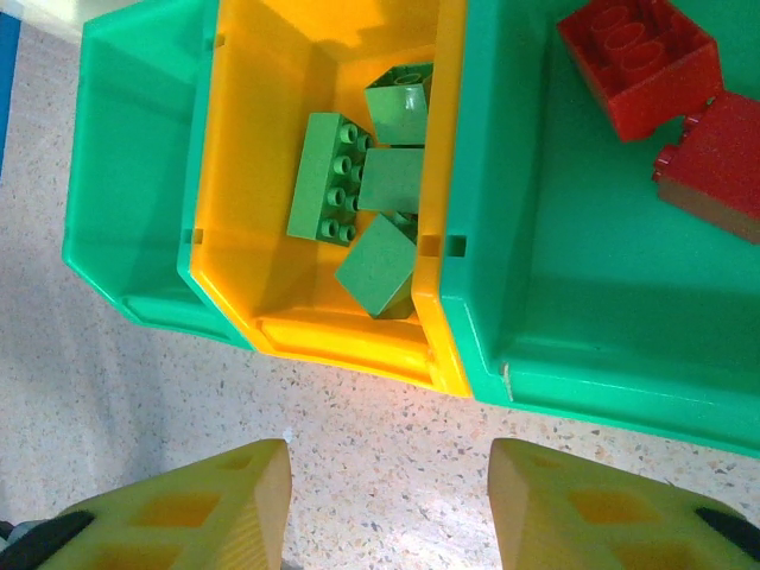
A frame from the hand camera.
To the gripper's fingertips, which is closer: the yellow bin near (291, 59) or the red lego near (647, 62)? Answer: the red lego
Tell me: right or left, which direction moves the gripper away from the green lego near (325, 201)? Answer: right
If the robot picked up the red lego near (647, 62) and carried it over to the green lego near (325, 201), would it move up or down in the image? Answer: down
relative to the camera, is the red lego near (647, 62) farther or closer than the green lego near (325, 201)? Answer: closer
